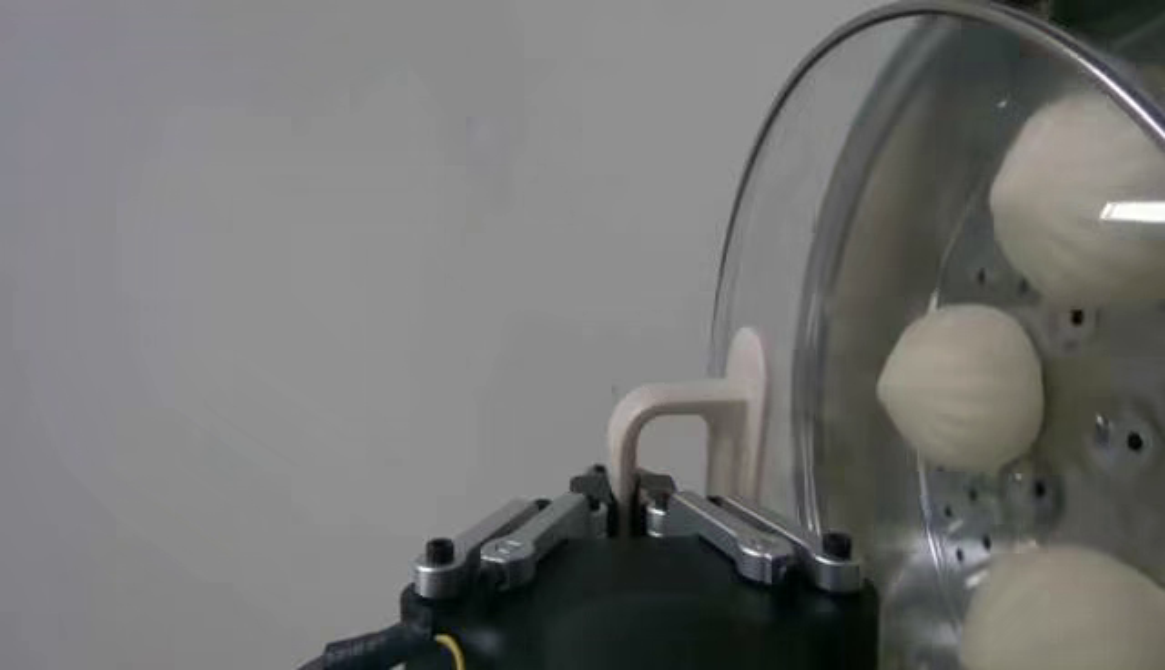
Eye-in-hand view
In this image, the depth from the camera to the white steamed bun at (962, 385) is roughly 25.5 cm.
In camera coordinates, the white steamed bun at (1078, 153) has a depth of 18.8 cm.
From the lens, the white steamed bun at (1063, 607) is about 19.0 cm away.
